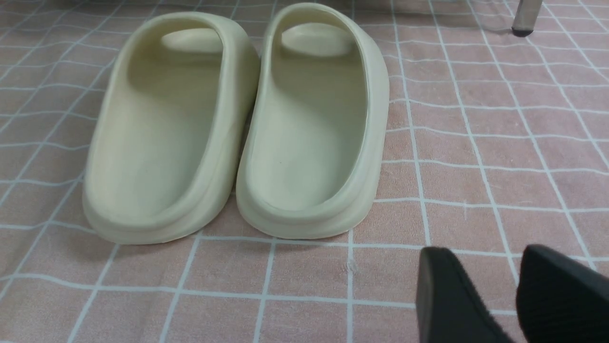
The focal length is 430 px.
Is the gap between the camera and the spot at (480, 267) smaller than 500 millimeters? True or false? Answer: True.
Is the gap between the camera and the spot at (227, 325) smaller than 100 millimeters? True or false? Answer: False.
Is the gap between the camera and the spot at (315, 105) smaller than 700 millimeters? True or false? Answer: True.
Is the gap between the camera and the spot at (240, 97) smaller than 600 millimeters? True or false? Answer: True.
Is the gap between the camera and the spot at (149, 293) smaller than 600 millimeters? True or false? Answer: True.
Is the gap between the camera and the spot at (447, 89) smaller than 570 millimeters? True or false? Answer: True.
